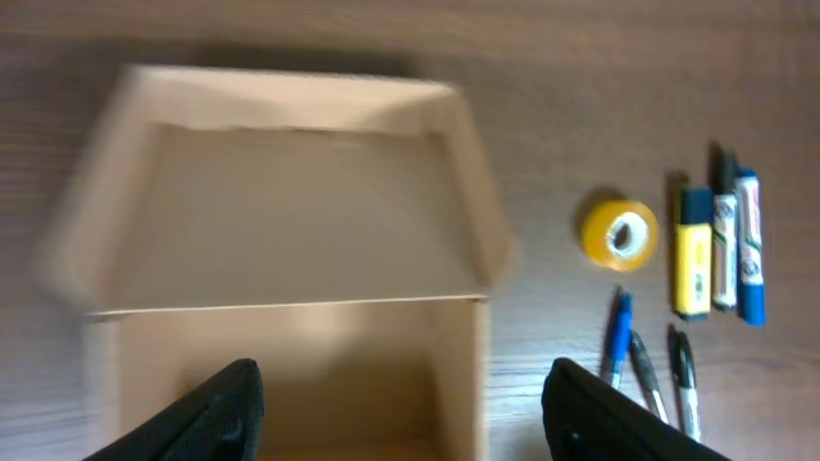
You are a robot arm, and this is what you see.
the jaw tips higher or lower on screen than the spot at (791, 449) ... higher
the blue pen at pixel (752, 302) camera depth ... 365 mm
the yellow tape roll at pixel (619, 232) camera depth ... 338 mm
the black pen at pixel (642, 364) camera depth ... 358 mm
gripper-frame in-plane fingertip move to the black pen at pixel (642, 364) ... right 200 mm / down 189 mm
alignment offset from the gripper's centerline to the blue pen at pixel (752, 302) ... right 303 mm / down 145 mm
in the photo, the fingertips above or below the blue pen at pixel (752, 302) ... below
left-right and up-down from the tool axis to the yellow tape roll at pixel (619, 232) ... right 170 mm / down 77 mm
